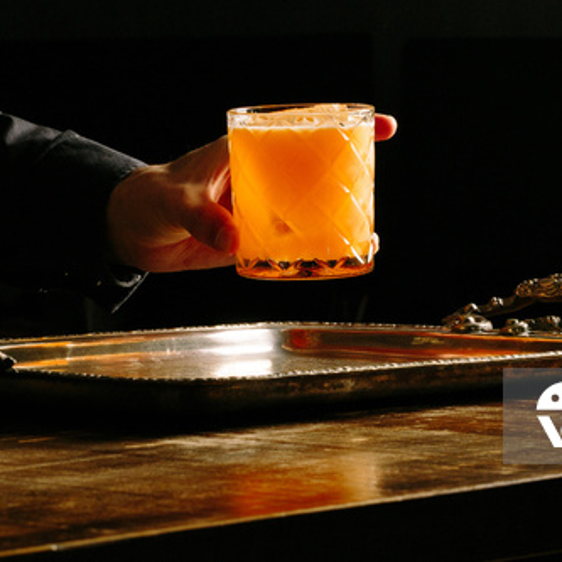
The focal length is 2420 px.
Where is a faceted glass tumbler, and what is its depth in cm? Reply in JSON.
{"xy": [302, 189], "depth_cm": 136.4}
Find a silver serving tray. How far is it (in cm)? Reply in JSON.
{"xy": [265, 363], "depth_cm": 151.4}
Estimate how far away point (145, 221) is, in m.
1.593
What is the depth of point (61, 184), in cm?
163.6
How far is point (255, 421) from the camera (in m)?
1.265
